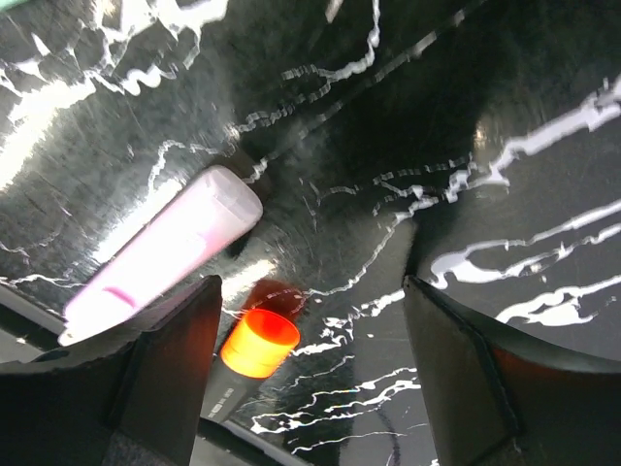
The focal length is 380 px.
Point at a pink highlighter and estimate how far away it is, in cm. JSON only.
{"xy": [216, 209], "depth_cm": 12.2}
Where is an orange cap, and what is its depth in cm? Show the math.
Pixel: (264, 337)
Opposite edges: (235, 326), (282, 361)
Span in pixels = sqrt((282 - 235)**2 + (361 - 326)**2) = 59 px
Actual span ~ 2.6 cm
Distance = focal length * actual span / span in pixels = 380 * 2.6 / 59 = 16.7 cm
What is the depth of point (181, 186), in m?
0.135
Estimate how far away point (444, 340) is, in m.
0.103
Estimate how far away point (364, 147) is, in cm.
11.7
